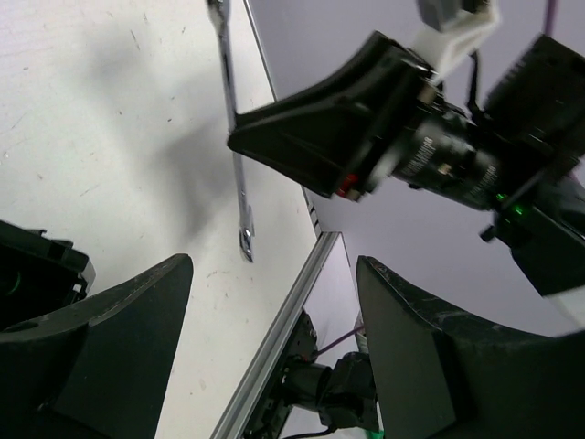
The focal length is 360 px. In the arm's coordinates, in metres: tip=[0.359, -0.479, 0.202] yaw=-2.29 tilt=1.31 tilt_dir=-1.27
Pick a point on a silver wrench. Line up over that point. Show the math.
Silver wrench: at (218, 14)
Where the gripper would land: (35, 258)
Error right in the image ≈ 0.014 m
Error up in the image ≈ 0.133 m
Image right, in the arm's axes = (cos(yaw), sin(yaw)) = (cos(-2.29), sin(-2.29)) = (-0.659, -0.752)
Image up, in the arm's axes = (-sin(yaw), cos(yaw)) = (0.752, -0.659)
Move = error right * image right + error up * image up = 0.014 * (-0.659, -0.752) + 0.133 * (0.752, -0.659) = (0.091, -0.098) m
Goal = tip + move = (0.359, -0.479) + (0.091, -0.098) = (0.450, -0.577) m
Distance to move = sqrt(0.091^2 + (-0.098)^2) = 0.134 m
Lined up already (within 0.02 m)? 0.134 >= 0.02, so no
